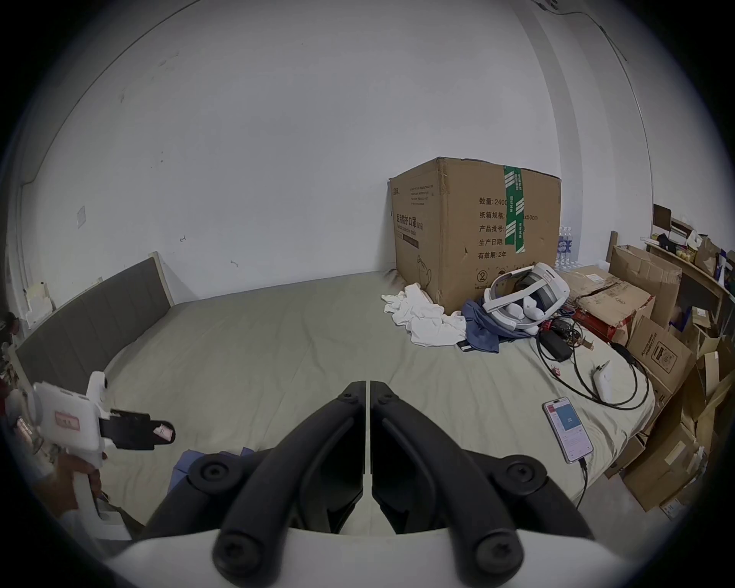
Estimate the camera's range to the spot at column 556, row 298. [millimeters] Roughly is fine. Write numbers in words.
Four hundred ninety-six millimetres.

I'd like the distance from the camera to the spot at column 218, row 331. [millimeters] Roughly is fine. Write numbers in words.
Seven hundred twenty-six millimetres.

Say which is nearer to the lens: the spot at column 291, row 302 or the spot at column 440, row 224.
The spot at column 440, row 224.

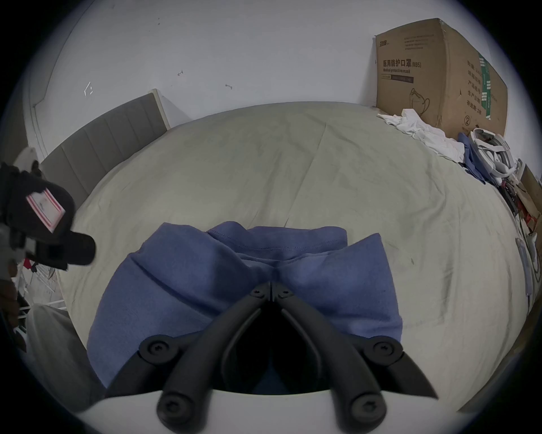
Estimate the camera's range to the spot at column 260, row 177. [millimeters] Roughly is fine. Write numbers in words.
Two hundred twenty-nine millimetres.

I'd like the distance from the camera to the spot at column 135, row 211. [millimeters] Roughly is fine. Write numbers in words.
Two hundred twenty-nine millimetres.

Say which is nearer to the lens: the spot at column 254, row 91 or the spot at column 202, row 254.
The spot at column 202, row 254.

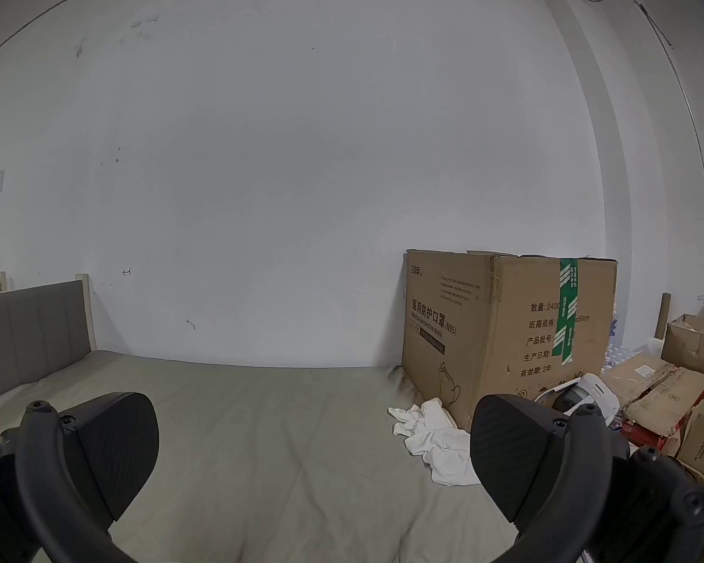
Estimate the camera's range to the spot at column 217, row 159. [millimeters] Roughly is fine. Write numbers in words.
One thousand twenty-three millimetres.

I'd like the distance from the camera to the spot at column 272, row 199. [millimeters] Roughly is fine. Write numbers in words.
One thousand seventy-eight millimetres.

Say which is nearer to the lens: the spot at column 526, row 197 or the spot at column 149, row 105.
The spot at column 149, row 105.

